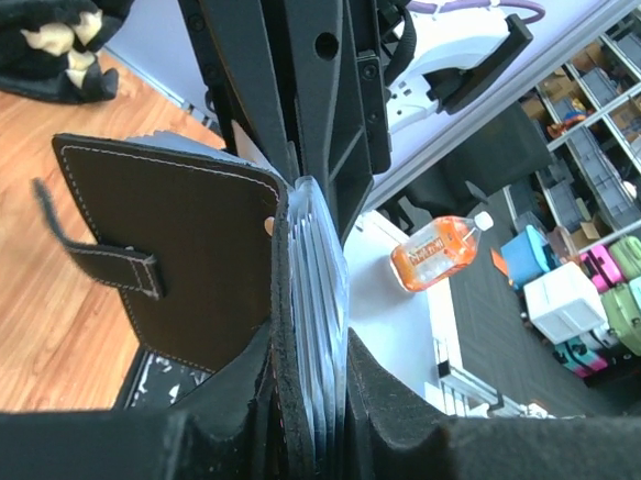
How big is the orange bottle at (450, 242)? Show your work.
True size ≈ 20.2 cm
Endpoints: (395, 273), (491, 220)
Size in the image = √((491 - 395)² + (273 - 220)²) = 110 px
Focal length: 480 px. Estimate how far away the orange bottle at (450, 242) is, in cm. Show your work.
Depth = focal length · true size / size in the image = 480 · 20.2 / 110 = 88.1 cm
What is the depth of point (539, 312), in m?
3.62
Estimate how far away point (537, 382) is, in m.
3.30
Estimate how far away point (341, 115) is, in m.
0.18
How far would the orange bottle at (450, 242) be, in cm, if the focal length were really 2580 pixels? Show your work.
Depth = focal length · true size / size in the image = 2580 · 20.2 / 110 = 473.8 cm
